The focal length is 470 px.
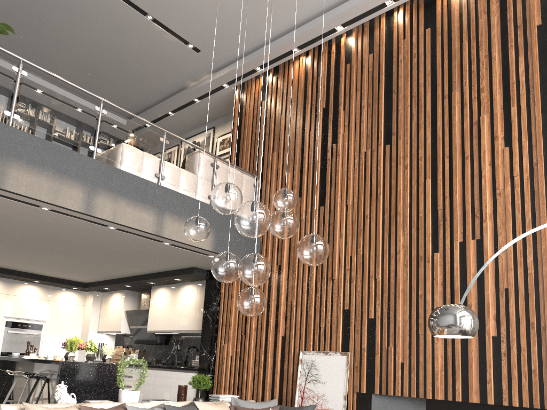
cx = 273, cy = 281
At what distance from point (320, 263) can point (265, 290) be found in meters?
3.16

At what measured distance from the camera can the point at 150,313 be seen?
328 inches

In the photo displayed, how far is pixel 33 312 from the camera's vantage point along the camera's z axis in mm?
8825

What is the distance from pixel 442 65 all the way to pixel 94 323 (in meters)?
7.62

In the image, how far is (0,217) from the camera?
16.5ft

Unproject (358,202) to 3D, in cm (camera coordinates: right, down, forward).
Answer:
(104, -97, 576)

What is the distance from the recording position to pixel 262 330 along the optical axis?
21.0 ft

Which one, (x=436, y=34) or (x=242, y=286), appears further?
(x=242, y=286)

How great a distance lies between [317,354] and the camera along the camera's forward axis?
5710 mm

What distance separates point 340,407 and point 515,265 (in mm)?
2373

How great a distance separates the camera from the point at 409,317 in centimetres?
506

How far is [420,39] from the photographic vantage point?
5.57 meters

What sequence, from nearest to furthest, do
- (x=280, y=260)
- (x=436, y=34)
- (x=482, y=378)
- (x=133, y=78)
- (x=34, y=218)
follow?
1. (x=482, y=378)
2. (x=34, y=218)
3. (x=436, y=34)
4. (x=280, y=260)
5. (x=133, y=78)

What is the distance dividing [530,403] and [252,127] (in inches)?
212

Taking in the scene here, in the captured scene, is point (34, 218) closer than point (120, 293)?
Yes

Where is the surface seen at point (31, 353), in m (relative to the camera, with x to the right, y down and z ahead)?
(-3.53, 1.06, 6.81)

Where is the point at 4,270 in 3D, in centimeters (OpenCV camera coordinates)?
(-465, -18, 808)

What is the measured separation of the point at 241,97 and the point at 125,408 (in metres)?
5.41

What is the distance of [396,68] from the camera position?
18.8ft

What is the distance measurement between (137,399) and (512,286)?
3.88m

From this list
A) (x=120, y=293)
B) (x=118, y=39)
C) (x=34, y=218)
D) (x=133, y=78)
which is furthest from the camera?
(x=120, y=293)

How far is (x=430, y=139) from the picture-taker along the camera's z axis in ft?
17.2

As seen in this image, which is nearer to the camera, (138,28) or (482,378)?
(482,378)
